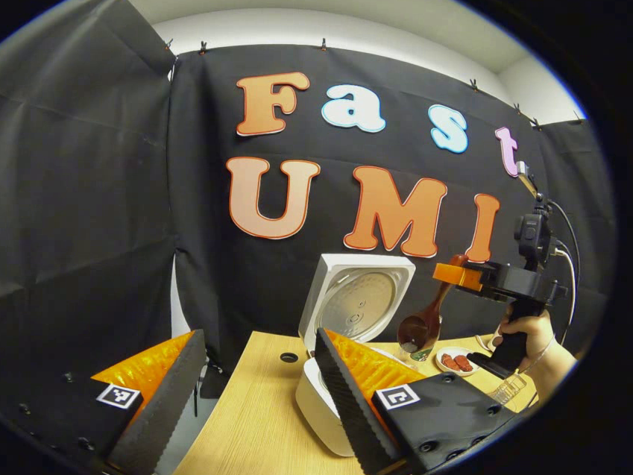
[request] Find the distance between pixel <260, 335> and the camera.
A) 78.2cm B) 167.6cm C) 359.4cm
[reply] A)
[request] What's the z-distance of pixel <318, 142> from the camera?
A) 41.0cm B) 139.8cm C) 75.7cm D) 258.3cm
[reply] C)
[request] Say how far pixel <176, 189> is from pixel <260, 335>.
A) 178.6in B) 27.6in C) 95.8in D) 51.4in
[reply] B)
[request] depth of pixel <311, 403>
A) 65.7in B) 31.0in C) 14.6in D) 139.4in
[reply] C)
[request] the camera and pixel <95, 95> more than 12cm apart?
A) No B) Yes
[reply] B)
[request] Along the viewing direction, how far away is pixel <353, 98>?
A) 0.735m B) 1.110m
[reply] A)
